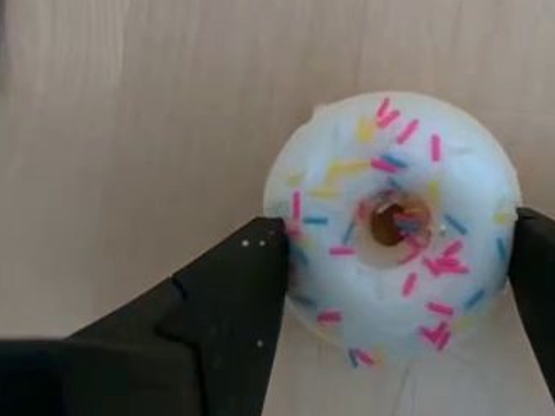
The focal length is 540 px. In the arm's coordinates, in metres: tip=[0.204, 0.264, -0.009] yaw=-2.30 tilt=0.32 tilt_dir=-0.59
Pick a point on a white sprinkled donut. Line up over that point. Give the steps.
White sprinkled donut: at (394, 195)
Where the gripper would land: (399, 230)
Gap right in the image ~ -0.001 m
Gap up in the image ~ 0.009 m
Image right, in the arm's axes = (cos(yaw), sin(yaw)) = (cos(-2.30), sin(-2.30)) = (-0.666, -0.746)
Image up, in the arm's axes = (-sin(yaw), cos(yaw)) = (0.746, -0.666)
Move = gap right * image right + gap up * image up = -0.001 * (-0.666, -0.746) + 0.009 * (0.746, -0.666) = (0.007, -0.005) m
Target = tip + move = (0.204, 0.264) + (0.007, -0.005) = (0.211, 0.259) m
Length of the move = sqrt(0.007**2 + (-0.005)**2) = 0.009 m
Already lined up (within 0.02 m)? 0.009 < 0.02, so yes
